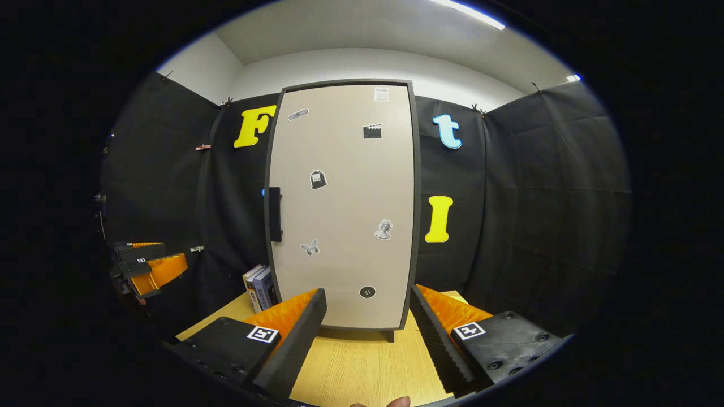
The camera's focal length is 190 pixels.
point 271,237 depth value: 41.8 cm.
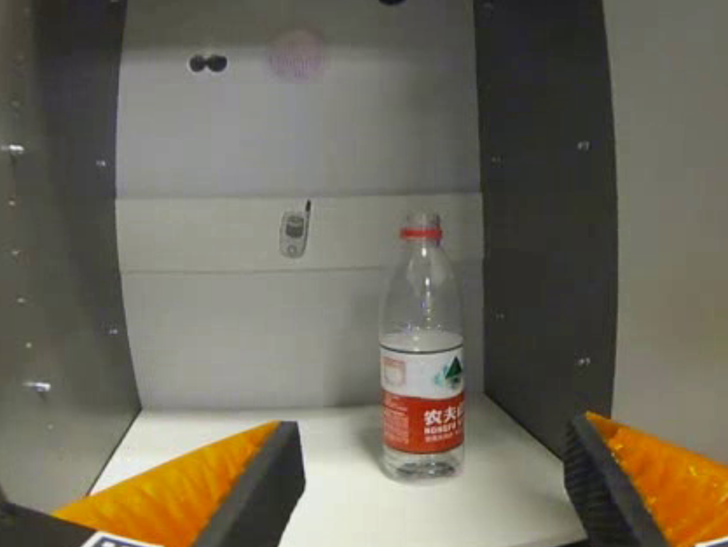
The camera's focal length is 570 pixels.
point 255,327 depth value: 55.7 cm.
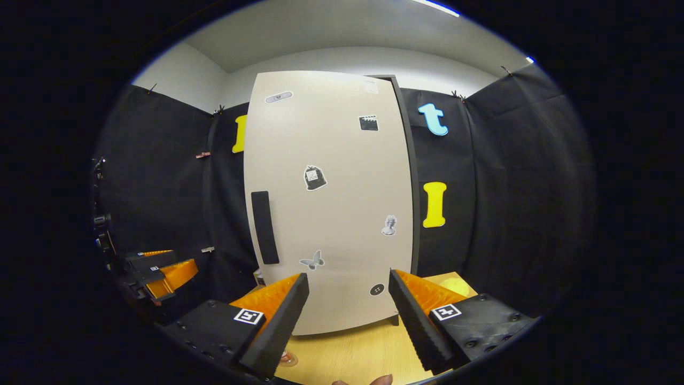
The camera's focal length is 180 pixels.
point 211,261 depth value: 26.6 cm.
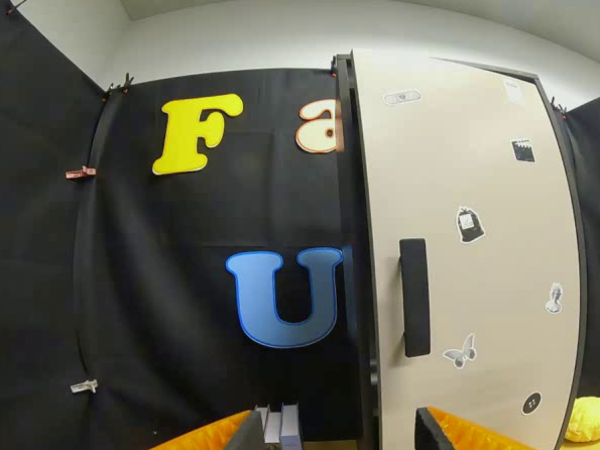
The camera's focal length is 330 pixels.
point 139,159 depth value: 90.8 cm.
